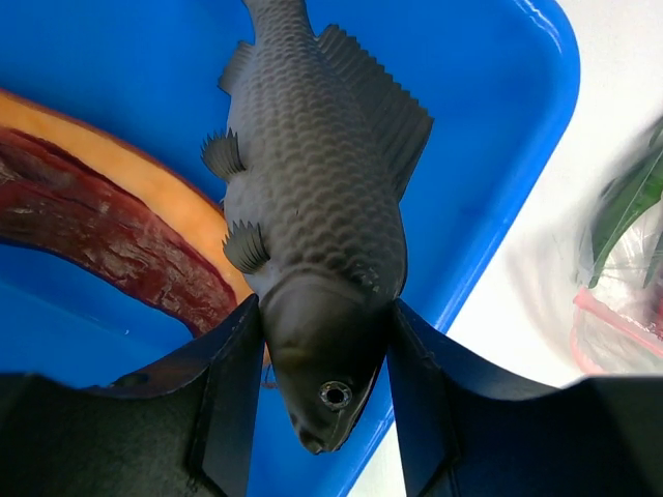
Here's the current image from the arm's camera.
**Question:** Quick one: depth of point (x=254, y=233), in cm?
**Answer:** 12.4 cm.

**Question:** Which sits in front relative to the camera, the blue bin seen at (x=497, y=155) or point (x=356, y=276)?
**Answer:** Point (x=356, y=276).

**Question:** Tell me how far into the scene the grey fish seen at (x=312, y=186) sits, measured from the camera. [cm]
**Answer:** 11.9 cm.

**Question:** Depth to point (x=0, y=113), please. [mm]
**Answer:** 207 mm.

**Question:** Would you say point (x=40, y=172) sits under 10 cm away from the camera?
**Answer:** No.

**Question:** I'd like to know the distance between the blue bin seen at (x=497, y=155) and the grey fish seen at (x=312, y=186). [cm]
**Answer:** 12.8 cm.

